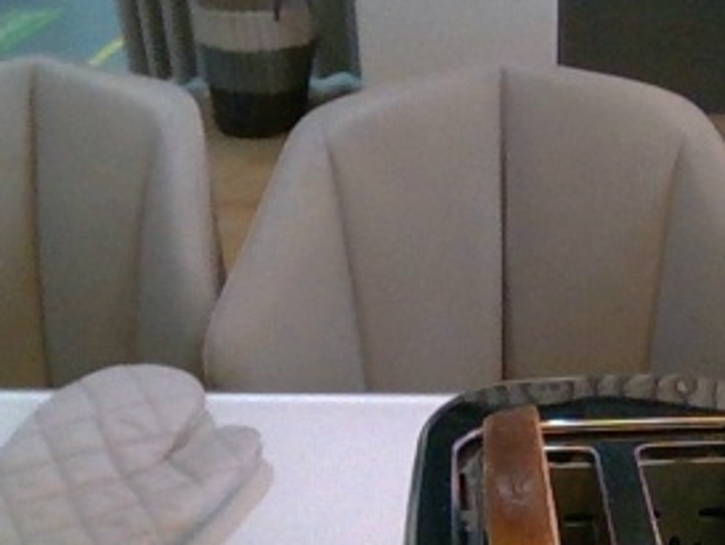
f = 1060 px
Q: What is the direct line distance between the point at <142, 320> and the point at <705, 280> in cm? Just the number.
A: 50
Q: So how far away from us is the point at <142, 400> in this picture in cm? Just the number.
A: 74
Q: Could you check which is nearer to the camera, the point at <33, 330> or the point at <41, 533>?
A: point at <41, 533>
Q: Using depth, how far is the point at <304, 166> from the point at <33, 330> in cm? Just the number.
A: 34
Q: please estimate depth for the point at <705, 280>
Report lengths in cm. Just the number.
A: 87
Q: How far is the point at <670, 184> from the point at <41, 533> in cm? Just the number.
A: 58
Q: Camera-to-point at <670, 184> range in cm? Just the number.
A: 90
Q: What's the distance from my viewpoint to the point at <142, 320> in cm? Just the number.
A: 98
